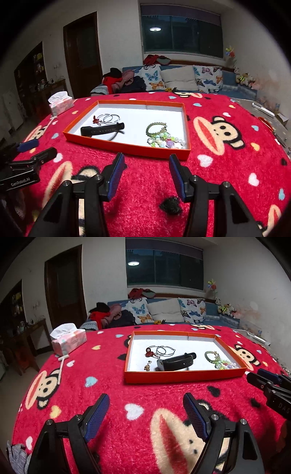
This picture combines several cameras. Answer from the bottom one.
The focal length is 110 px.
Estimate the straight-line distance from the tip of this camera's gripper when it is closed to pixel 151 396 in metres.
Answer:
0.064

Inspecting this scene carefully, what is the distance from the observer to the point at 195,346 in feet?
1.074

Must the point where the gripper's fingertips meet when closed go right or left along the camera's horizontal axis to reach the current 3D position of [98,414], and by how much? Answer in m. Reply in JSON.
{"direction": "left", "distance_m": 0.041}

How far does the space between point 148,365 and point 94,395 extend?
0.132 m

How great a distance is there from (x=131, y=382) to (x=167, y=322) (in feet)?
5.293

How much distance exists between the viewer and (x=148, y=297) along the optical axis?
1.712 metres

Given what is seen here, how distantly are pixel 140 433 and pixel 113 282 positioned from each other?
209.4 centimetres

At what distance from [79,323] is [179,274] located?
2648mm

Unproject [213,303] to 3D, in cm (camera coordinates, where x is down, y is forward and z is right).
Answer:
(-128.6, 183.6, 144.3)

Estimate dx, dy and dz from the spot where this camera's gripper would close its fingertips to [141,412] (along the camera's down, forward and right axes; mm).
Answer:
(41, 34, -7)

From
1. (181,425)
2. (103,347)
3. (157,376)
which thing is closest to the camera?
(181,425)

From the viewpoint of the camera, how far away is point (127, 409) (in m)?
0.169

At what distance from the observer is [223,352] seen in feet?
0.988

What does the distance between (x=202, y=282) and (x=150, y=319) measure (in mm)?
2289

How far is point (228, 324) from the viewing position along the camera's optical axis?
1664 mm

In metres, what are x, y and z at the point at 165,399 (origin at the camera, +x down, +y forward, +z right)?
(0.060, 0.184, 0.034)

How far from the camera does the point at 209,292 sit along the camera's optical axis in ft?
7.071

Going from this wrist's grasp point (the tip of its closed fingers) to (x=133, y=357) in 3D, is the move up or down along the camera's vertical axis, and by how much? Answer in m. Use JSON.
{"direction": "up", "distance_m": 0.052}

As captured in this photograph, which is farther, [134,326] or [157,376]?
[134,326]

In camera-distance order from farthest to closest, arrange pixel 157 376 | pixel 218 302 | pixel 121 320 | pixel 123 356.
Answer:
1. pixel 218 302
2. pixel 121 320
3. pixel 123 356
4. pixel 157 376

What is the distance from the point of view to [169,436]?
0.424 ft

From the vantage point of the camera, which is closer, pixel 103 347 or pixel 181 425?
pixel 181 425

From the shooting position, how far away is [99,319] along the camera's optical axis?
4.060ft

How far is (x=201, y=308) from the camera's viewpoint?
1.745 m

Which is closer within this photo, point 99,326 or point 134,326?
point 134,326

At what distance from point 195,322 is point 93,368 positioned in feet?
6.350

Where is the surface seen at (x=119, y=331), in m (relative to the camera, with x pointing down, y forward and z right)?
(-0.138, 0.452, -0.109)
